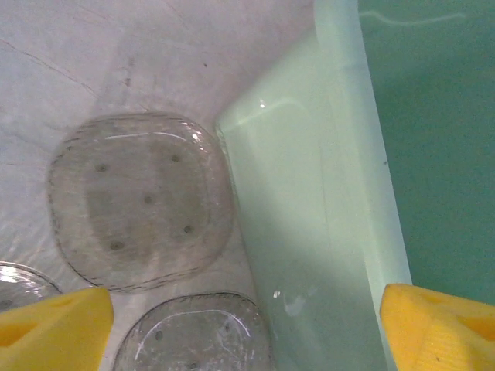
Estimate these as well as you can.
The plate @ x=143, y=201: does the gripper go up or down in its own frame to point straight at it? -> It's down in the gripper's frame.
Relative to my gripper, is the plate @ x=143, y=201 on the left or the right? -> Left, no doubt.
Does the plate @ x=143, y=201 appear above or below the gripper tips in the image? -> In the image, the plate @ x=143, y=201 is above the gripper tips.
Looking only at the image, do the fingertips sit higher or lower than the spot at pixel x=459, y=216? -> In the image, the fingertips appear lower than the spot at pixel x=459, y=216.
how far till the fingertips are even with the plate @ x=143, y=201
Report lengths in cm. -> Estimated 16.3 cm.
